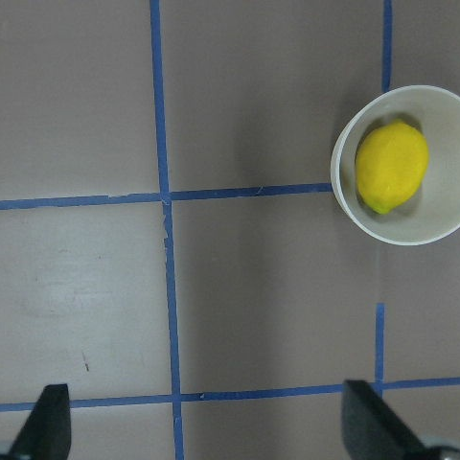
What is the lateral distance, with direction, from the gripper tips to the bowl at pixel (439, 208)? I need it in cm.
26.3 right
What is the lateral distance, with direction, from the gripper tips to the lemon at pixel (392, 160)? I need it in cm.
20.1 right
How far do you have to raise or lower the gripper, in its own frame, to point straight at the lemon at pixel (392, 160)? I need it in cm.
9.5 up
How far away along the pointing direction is the lemon at pixel (392, 160) from the gripper fingertips? I need it in cm. Digits only.
28.1
Quick one: in the hand's frame, is the bowl at pixel (439, 208) up or down from the tool line, and how far? I need it in cm.
4.8 up
